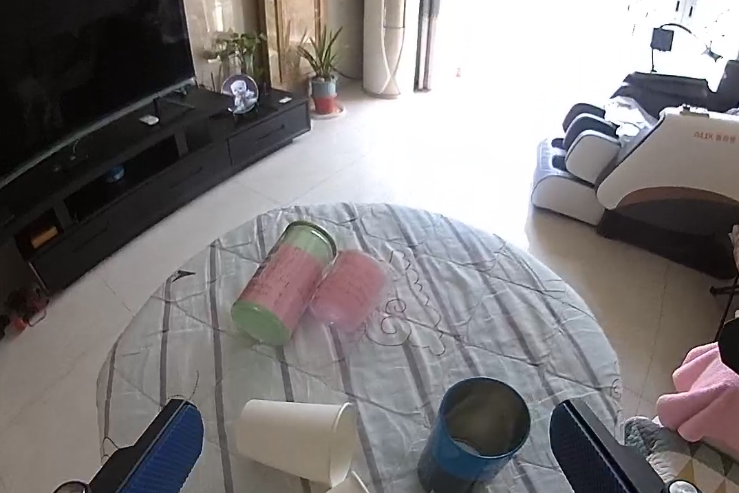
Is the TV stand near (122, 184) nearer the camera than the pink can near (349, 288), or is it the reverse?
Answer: the pink can
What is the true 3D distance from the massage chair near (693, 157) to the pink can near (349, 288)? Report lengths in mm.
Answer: 1590 mm
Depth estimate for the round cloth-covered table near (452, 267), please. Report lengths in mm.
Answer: 531 mm
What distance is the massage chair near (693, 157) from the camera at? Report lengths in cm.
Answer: 125.3 cm
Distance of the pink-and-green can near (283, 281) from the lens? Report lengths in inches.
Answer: 16.8 in
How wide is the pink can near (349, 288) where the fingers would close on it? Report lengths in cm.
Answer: 6.4 cm
